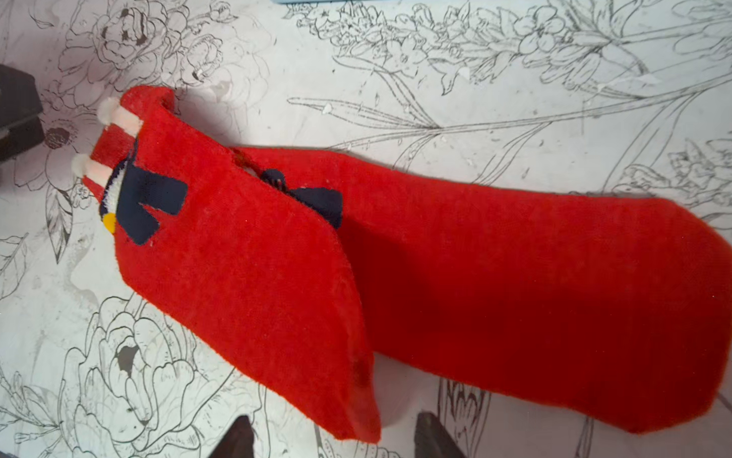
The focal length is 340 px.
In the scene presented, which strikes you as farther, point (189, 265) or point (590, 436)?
point (189, 265)

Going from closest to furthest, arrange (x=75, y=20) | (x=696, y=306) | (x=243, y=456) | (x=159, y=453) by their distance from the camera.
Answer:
(x=243, y=456), (x=696, y=306), (x=159, y=453), (x=75, y=20)

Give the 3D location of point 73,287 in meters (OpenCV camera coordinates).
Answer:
(-0.180, 0.033, 0.192)

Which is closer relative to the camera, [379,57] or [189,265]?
[189,265]

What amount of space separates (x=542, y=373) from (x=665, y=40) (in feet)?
0.460

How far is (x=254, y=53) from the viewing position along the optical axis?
19.8 centimetres

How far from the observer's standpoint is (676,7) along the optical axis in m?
0.161

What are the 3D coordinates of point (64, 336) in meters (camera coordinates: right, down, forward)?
(-0.182, 0.060, 0.187)

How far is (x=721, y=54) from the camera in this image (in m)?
0.154

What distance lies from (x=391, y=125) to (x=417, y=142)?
0.016 m

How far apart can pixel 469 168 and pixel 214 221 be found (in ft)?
0.402

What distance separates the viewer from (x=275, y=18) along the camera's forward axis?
0.199m

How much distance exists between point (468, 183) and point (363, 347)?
8.4 centimetres

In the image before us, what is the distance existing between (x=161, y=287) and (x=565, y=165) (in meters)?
0.194

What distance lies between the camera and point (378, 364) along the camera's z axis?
15.5 centimetres

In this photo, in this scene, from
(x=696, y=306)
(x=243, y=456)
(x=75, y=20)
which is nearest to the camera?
(x=243, y=456)

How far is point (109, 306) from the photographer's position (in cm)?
18.5

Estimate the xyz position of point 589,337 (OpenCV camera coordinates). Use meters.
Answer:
(0.084, 0.039, 0.137)

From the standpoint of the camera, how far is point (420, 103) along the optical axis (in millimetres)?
174

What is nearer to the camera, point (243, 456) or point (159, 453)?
point (243, 456)

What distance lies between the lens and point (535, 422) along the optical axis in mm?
140

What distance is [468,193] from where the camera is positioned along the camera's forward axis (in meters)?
0.158
